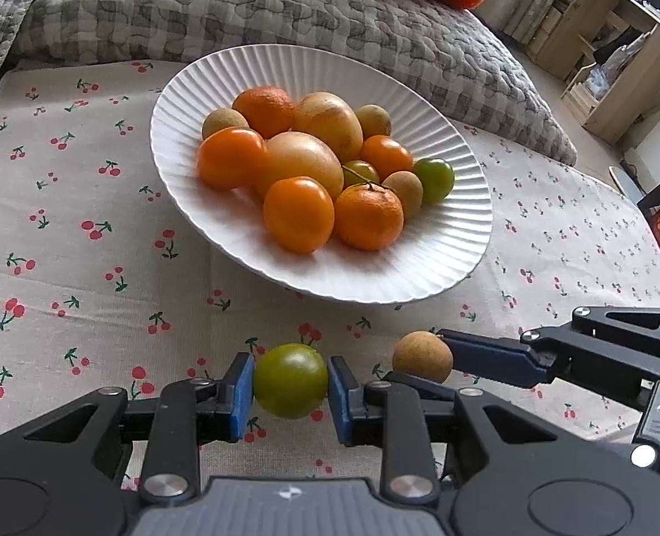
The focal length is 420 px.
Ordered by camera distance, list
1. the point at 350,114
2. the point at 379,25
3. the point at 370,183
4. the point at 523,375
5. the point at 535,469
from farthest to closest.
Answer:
the point at 379,25 → the point at 350,114 → the point at 370,183 → the point at 523,375 → the point at 535,469

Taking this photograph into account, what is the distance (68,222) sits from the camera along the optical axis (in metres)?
0.19

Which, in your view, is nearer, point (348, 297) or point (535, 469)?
point (535, 469)

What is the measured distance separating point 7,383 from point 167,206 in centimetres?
12.9

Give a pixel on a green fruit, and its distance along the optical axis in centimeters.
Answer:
(291, 388), 13.6 centimeters

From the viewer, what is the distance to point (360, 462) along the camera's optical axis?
0.595 feet

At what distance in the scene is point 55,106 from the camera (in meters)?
0.23

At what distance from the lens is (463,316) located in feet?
0.82

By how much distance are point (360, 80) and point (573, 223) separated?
0.26 meters

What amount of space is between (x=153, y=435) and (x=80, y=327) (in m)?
0.13

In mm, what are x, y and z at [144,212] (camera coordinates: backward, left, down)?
(-212, 102, -31)

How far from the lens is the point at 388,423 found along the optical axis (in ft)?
0.28

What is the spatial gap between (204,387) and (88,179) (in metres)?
0.17

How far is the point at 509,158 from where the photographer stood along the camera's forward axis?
1.232 ft

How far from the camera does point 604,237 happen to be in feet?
1.30

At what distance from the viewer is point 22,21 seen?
213mm

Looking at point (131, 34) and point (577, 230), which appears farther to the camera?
point (577, 230)

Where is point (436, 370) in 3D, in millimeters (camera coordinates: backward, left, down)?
(-160, -43, 41)
